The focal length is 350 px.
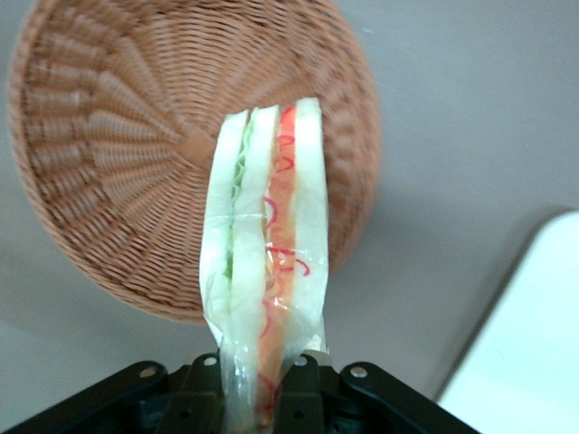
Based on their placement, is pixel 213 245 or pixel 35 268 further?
pixel 35 268

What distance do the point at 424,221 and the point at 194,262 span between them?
0.214 m

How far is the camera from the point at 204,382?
0.348 feet

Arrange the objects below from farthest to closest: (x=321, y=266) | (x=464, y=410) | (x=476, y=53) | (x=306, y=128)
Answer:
1. (x=464, y=410)
2. (x=476, y=53)
3. (x=306, y=128)
4. (x=321, y=266)

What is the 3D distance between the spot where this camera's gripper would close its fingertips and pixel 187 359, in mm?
263

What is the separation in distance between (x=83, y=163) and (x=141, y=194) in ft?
0.187

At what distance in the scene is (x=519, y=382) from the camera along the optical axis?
13.20 inches

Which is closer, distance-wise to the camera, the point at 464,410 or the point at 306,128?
the point at 306,128

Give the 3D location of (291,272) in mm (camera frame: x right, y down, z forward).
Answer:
(0, 19, 129)

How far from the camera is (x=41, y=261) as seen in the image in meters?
0.377

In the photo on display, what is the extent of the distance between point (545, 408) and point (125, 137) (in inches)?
18.60

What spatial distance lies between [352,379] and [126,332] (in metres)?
0.354

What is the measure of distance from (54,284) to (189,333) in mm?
159

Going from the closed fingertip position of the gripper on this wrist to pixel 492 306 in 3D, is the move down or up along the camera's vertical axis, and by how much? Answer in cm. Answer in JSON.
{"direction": "down", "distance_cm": 2.5}

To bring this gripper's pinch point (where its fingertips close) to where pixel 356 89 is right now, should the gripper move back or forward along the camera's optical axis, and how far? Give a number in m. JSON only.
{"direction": "forward", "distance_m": 0.071}

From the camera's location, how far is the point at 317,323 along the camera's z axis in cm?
12.6

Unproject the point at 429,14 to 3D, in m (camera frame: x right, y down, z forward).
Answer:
(0.105, -0.159, 0.266)

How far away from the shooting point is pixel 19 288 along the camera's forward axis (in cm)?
39.1

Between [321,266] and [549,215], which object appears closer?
[321,266]

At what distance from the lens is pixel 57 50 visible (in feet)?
0.889

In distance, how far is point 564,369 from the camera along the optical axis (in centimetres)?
32.5

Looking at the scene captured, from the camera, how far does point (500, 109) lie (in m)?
0.276

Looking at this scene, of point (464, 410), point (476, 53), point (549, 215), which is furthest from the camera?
point (464, 410)

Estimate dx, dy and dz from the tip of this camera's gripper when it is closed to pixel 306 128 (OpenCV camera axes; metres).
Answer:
(0.019, -0.096, 0.002)

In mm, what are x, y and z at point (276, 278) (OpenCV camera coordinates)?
(-6, 21, 127)

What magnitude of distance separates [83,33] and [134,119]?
0.236 feet

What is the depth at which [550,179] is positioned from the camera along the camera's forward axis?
0.933ft
